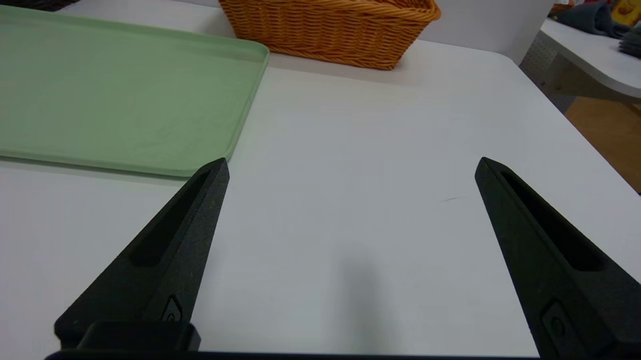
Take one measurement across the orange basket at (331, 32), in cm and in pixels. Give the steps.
Real size ≈ 24.2 cm
Opposite edges: (235, 35), (418, 35)
Apparent size = 418 - 235 = 183 px
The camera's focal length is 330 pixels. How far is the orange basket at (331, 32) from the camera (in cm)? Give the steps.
Depth = focal length * real size / apparent size = 330 * 24.2 / 183 = 43.6 cm
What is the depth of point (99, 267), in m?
0.19
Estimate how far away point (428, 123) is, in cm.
36.7
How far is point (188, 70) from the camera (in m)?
0.38
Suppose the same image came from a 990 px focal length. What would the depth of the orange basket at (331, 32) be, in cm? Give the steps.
Depth = focal length * real size / apparent size = 990 * 24.2 / 183 = 130.9 cm
